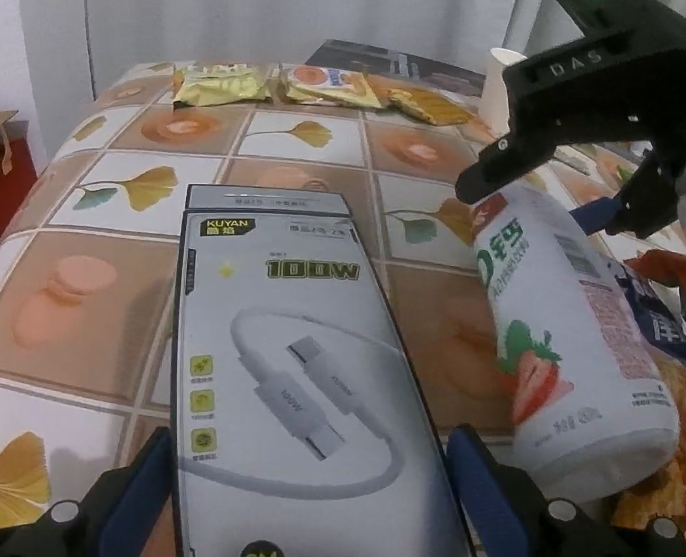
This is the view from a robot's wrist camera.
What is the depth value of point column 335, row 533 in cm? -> 7.9 cm.
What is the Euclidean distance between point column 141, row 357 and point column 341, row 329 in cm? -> 8.3 cm.
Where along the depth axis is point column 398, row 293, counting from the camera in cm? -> 19.7 cm.
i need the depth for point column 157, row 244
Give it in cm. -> 19.3 cm.
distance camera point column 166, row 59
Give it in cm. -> 92.0 cm.
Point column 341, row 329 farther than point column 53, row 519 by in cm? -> 7.4 cm.
